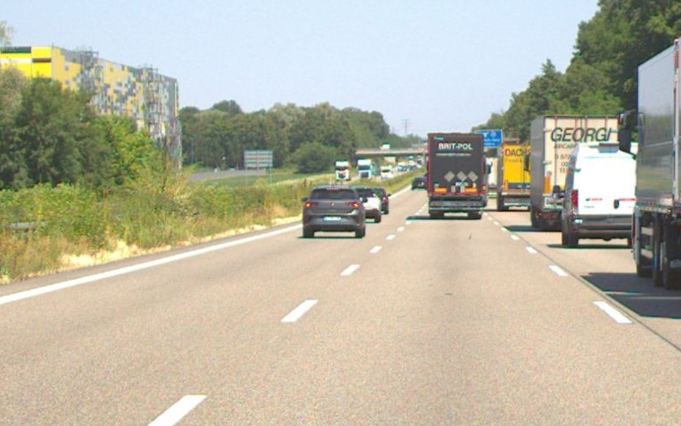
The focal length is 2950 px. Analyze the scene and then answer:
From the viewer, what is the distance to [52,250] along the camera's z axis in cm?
5121

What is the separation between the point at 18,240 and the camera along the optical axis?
5196 cm

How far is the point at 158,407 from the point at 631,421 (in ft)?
10.8

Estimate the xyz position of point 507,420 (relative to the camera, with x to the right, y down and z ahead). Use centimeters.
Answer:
(107, 133, 1895)

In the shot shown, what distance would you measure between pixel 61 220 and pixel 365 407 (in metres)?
34.8

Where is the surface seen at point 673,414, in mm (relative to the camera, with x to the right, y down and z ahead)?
(2193, 1318, 19315)

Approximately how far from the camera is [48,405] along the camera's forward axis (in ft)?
64.9

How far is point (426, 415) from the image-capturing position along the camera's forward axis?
1926 centimetres

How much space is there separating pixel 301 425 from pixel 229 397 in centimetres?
249

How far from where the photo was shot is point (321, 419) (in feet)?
62.3

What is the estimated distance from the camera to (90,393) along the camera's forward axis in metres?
20.9

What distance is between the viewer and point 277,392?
69.1ft

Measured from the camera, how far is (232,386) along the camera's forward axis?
863 inches

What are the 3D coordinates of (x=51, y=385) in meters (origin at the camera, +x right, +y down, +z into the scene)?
(-2.12, 1.26, 21.80)

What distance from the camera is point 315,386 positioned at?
22.0 metres
